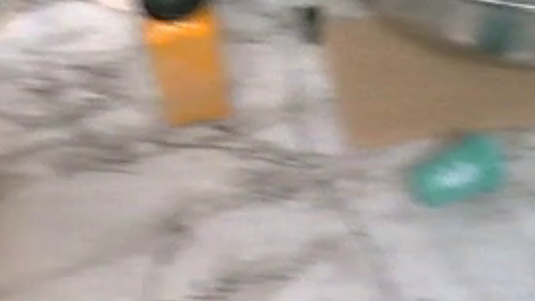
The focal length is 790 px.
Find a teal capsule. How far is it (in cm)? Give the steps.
Location: (469, 169)
Endpoints: (407, 185), (503, 157)
Apparent size = √((503 − 407)² + (185 − 157)²) = 100 px
Actual size ≈ 5.2 cm
Depth = focal length × actual size / apparent size = 790 × 5.2 / 100 = 41.1 cm
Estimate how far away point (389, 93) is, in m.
0.48
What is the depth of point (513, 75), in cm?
46.7
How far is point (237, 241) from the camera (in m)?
0.45
